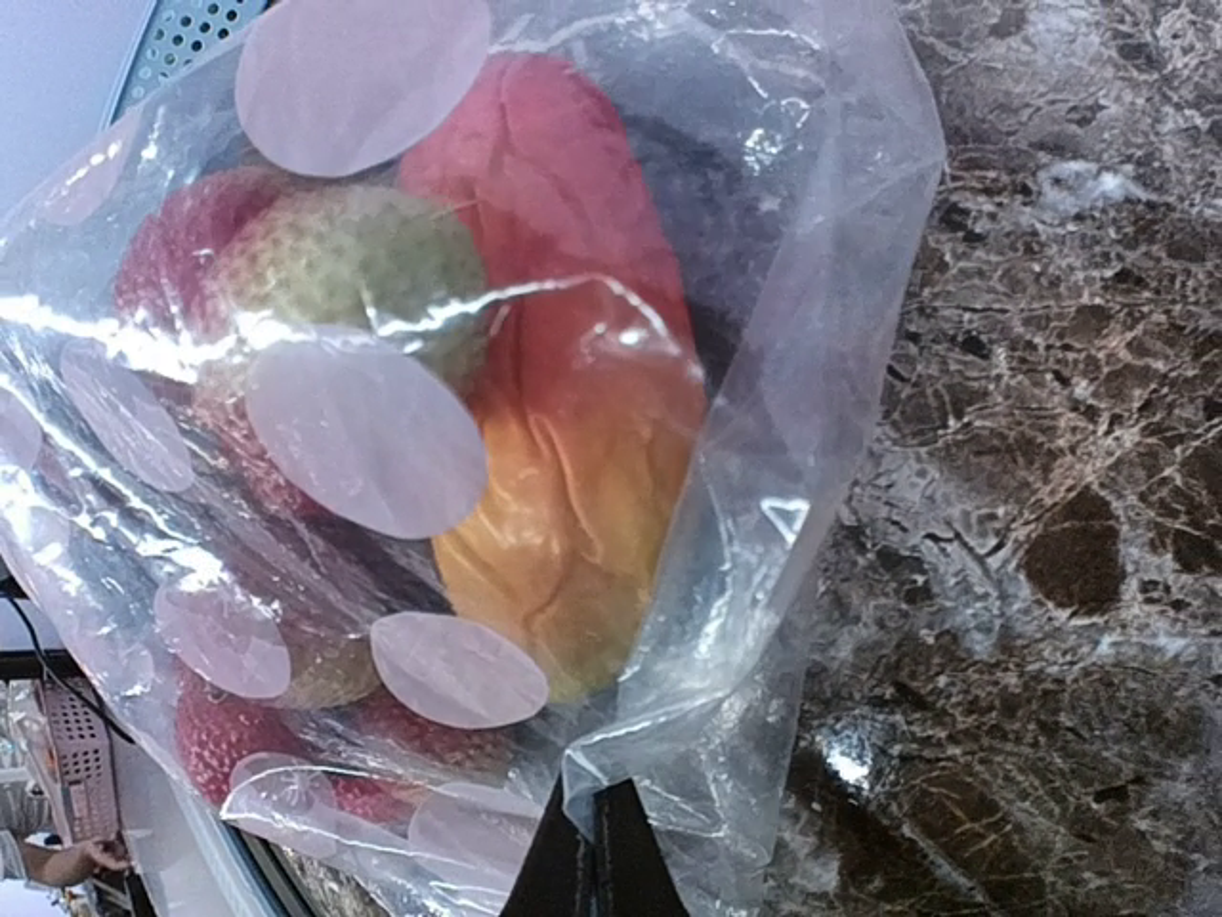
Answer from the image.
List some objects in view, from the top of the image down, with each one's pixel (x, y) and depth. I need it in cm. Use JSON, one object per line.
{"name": "red yellow mango", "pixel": [587, 402], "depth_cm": 9.0}
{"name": "red green lychee", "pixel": [216, 730], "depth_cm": 11.5}
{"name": "red green lychee", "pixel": [390, 730], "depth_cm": 11.0}
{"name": "pink plastic basket", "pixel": [83, 795], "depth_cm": 59.6}
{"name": "red green lychee", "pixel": [367, 799], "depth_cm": 11.5}

